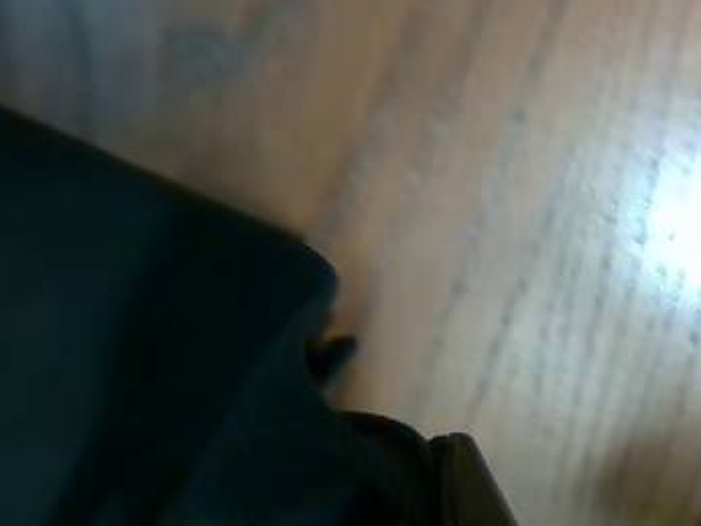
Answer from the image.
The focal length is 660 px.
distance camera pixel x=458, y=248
16.1 cm.
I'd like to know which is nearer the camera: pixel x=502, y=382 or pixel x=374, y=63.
Pixel x=374, y=63.
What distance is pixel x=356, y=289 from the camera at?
16.7 cm.
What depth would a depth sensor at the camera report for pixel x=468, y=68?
14.7 cm.
